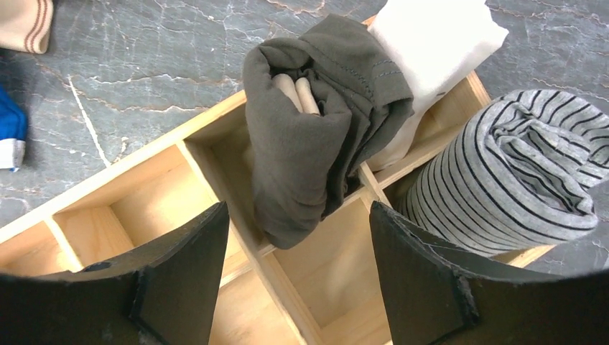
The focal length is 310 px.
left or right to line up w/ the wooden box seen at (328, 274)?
right
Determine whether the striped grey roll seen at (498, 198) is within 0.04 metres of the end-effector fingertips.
No.
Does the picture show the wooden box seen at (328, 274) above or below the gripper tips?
Below.
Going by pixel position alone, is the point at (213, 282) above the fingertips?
No.
